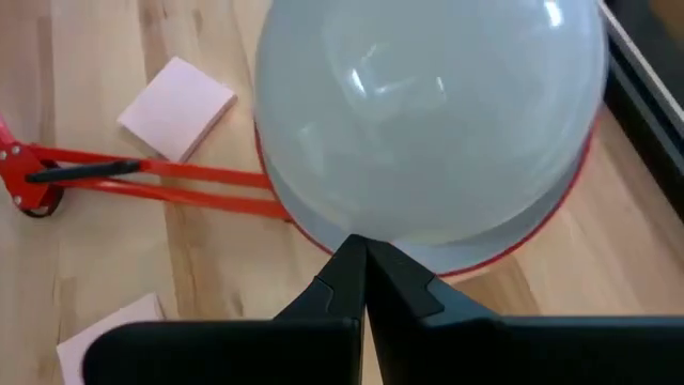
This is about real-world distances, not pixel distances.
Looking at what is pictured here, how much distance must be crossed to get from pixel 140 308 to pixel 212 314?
0.055 meters

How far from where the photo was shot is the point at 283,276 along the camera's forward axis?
246 mm

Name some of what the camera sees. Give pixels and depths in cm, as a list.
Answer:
- dome [429, 118]: 9.4 cm

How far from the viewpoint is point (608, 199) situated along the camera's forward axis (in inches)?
9.06

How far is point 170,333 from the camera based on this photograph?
0.114 ft

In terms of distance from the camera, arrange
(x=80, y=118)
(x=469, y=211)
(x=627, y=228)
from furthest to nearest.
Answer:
(x=80, y=118) → (x=627, y=228) → (x=469, y=211)

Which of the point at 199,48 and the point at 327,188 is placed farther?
the point at 199,48

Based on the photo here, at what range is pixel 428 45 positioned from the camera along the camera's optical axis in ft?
0.312

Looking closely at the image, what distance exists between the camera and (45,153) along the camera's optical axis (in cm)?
27.1

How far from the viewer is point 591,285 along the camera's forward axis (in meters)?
0.217

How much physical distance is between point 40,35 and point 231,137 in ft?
0.854

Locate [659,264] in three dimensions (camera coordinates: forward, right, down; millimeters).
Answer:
(215, 199, 44)

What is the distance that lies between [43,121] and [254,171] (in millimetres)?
222

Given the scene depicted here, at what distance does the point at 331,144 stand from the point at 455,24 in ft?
0.154

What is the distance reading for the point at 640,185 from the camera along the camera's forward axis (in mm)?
230

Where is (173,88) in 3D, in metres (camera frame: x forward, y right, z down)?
(0.303, -0.146, -0.092)

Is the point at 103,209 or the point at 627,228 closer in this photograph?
the point at 627,228

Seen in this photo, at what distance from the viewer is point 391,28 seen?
0.097m
